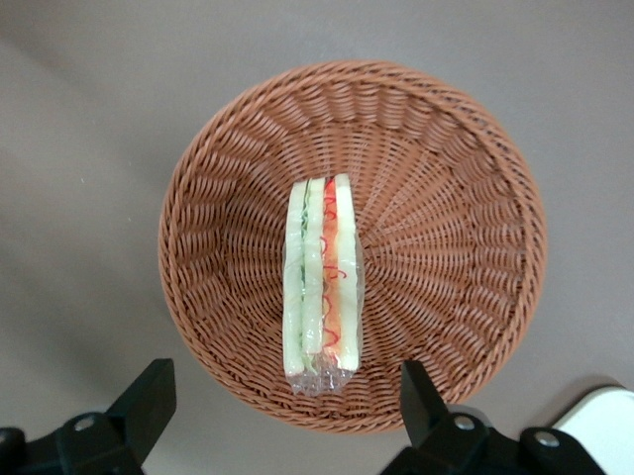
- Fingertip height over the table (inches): 7.6
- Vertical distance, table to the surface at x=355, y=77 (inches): 2.1
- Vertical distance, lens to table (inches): 13.4
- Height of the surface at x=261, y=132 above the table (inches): 1.1
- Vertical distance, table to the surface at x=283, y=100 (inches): 1.6
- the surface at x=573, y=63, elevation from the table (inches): 0.0
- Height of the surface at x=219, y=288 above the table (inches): 0.6
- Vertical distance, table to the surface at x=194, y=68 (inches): 0.0
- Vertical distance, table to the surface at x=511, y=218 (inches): 1.8
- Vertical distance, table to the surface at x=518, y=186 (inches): 2.3
